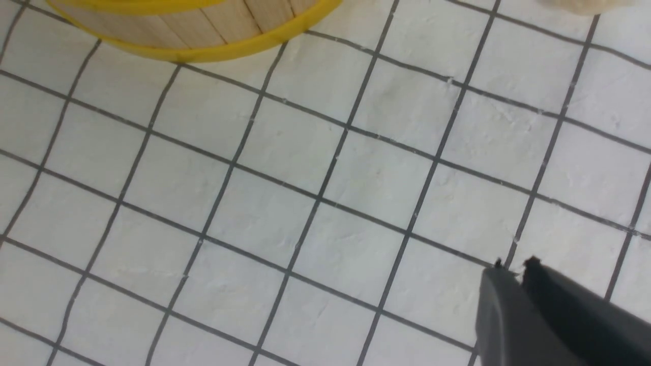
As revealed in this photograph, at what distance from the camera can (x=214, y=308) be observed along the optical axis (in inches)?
9.07

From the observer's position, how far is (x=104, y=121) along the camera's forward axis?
0.809 ft

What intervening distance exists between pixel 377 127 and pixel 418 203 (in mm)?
44

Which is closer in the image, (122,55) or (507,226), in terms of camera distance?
(507,226)

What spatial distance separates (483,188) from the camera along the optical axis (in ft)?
0.744

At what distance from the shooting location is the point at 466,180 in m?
0.228

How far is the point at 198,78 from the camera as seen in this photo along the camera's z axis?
0.245 m

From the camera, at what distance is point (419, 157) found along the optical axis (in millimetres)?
231

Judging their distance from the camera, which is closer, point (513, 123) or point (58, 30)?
point (513, 123)

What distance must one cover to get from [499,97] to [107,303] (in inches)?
8.80

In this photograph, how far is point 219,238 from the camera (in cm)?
23.5

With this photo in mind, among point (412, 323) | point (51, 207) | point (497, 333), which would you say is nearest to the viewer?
point (497, 333)

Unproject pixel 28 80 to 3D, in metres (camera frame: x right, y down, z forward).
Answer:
(-0.168, -0.061, 0.253)

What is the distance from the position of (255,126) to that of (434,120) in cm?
9.2

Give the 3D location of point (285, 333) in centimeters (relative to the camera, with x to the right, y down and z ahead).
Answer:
(-2.4, 6.9, 22.6)

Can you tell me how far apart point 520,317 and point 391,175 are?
0.481 ft

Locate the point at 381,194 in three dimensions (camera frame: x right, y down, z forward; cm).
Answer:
(2.3, 0.2, 23.1)

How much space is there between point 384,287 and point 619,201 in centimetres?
11.9

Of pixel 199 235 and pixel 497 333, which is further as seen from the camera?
pixel 199 235

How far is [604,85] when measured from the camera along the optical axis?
0.228 m

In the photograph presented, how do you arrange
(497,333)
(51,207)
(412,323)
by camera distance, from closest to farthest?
(497,333), (412,323), (51,207)

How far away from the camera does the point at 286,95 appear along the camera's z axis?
0.790 feet
